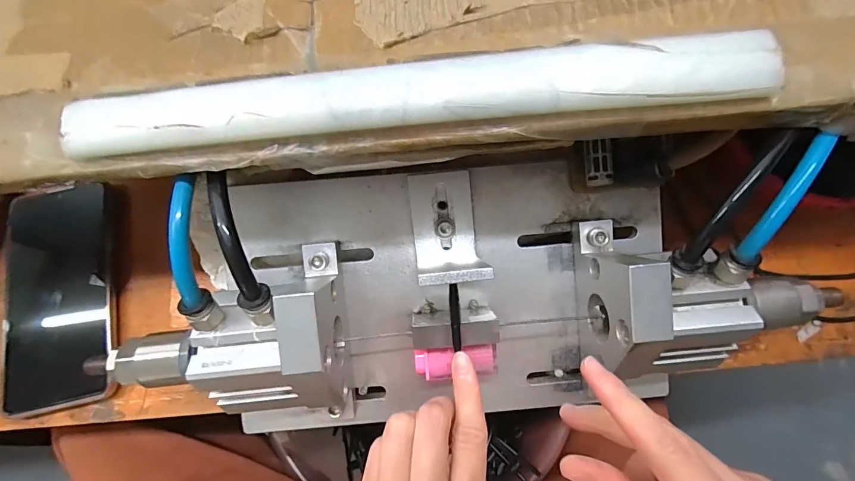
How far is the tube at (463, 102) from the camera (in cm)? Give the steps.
Opposite edges: (60, 128), (782, 62)
True size ≈ 29.9 cm
Size in pixels = √((782 - 60)² + (128 - 62)²) = 725 px
Focal length ≈ 400 px
Depth = focal length × true size / size in pixels = 400 × 29.9 / 725 = 16.5 cm
